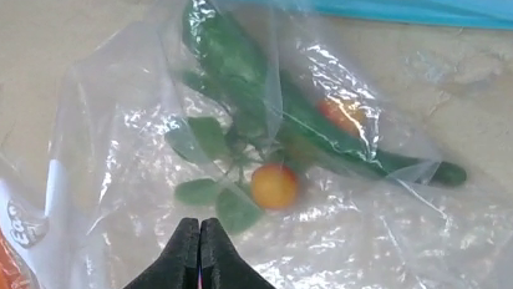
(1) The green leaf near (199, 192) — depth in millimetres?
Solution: 278 mm
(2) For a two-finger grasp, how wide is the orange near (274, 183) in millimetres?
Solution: 25 mm
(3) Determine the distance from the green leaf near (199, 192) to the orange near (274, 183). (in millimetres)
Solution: 47 mm
